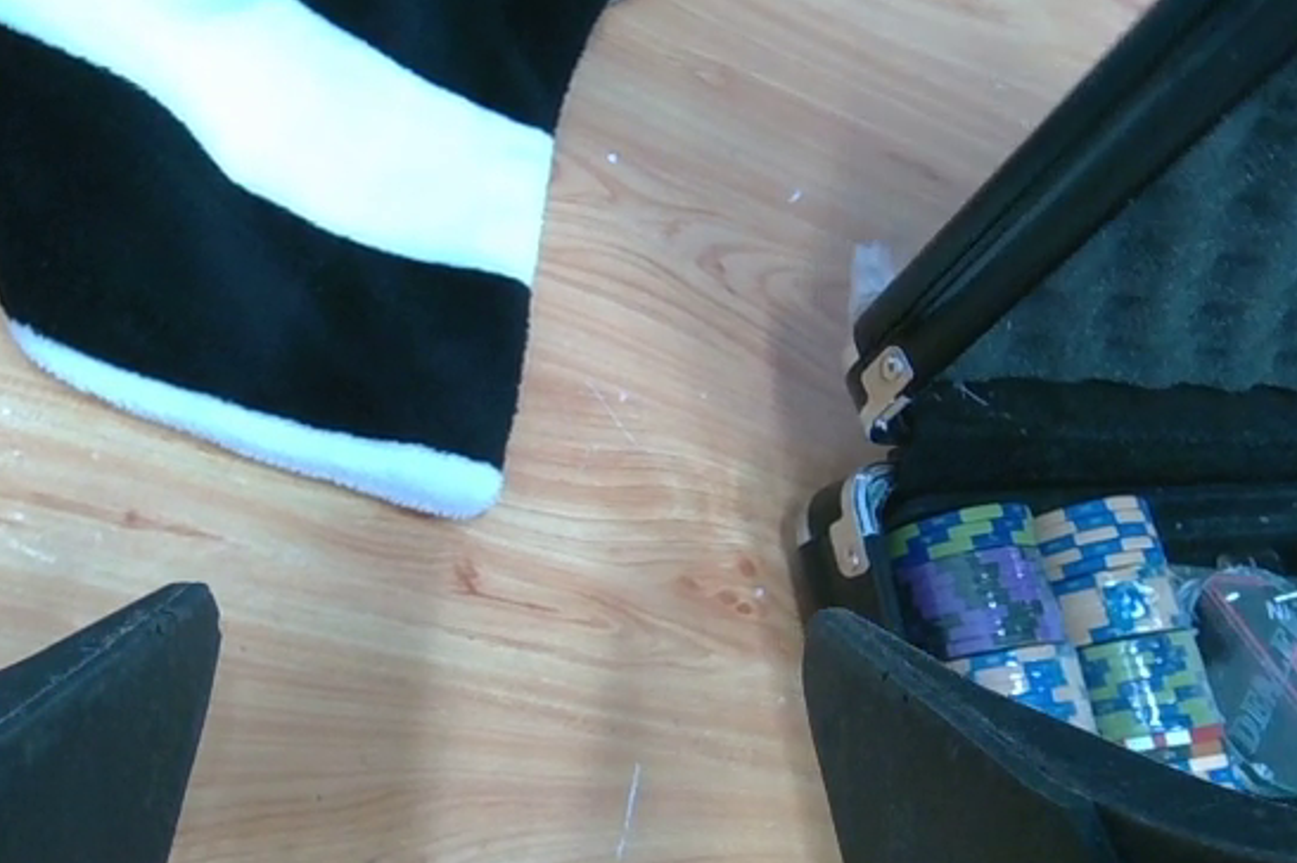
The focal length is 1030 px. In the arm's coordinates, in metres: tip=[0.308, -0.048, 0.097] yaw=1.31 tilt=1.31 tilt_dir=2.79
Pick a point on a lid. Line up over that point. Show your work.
Lid: at (1224, 238)
Where the gripper would land: (377, 730)
Offset right in the image ≈ 0.186 m
Offset up in the image ≈ 0.122 m
Image right, in the arm's axes = (cos(yaw), sin(yaw)) = (cos(1.31), sin(1.31)) = (0.258, 0.966)
Image up, in the arm's axes = (-sin(yaw), cos(yaw)) = (-0.966, 0.258)
Move = offset right × image right + offset up × image up = 0.186 × (0.258, 0.966) + 0.122 × (-0.966, 0.258) = (-0.070, 0.211) m
Goal = tip + move = (0.308, -0.048) + (-0.070, 0.211) = (0.238, 0.163) m
Length of the move = √((-0.070)² + 0.211²) = 0.222 m
Lined up before the move (within 0.02 m)? 0.222 ≥ 0.02, so no
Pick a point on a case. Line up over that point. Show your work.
Case: at (1189, 321)
Where the gripper would land: (377, 730)
Offset right in the image ≈ 0.203 m
Offset up in the image ≈ 0.117 m
Image right, in the arm's axes = (cos(yaw), sin(yaw)) = (cos(1.31), sin(1.31)) = (0.258, 0.966)
Image up, in the arm's axes = (-sin(yaw), cos(yaw)) = (-0.966, 0.258)
Move = offset right × image right + offset up × image up = 0.203 × (0.258, 0.966) + 0.117 × (-0.966, 0.258) = (-0.061, 0.226) m
Goal = tip + move = (0.308, -0.048) + (-0.061, 0.226) = (0.247, 0.178) m
Length of the move = √((-0.061)² + 0.226²) = 0.234 m
Lined up before the move (within 0.02 m)? 0.234 ≥ 0.02, so no
